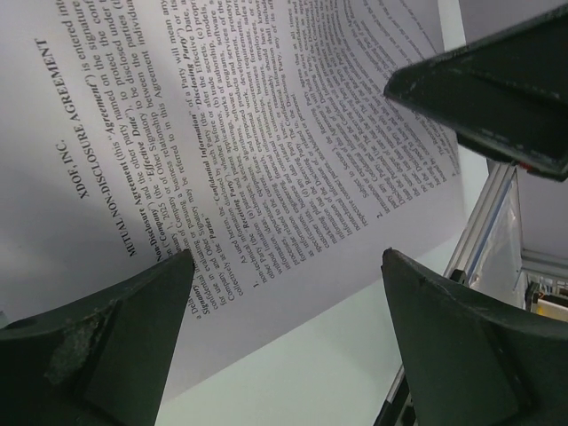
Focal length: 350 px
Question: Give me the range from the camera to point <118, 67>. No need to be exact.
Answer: approx. 13 centimetres

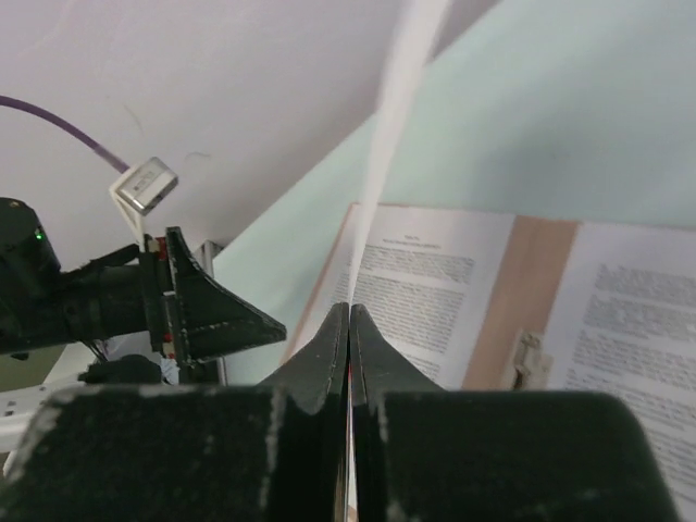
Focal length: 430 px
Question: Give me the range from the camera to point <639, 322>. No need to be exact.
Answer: approx. 30 centimetres

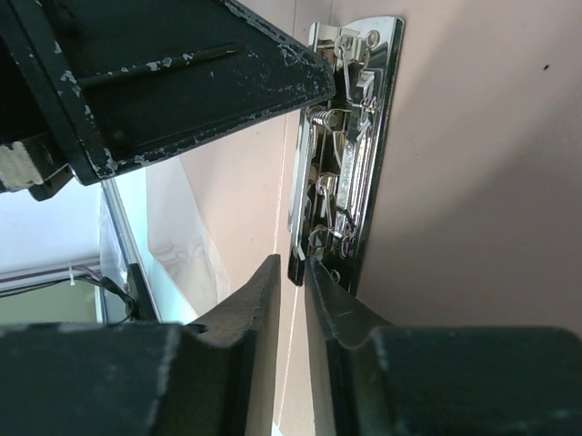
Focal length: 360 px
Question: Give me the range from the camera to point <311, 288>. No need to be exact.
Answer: approx. 11 centimetres

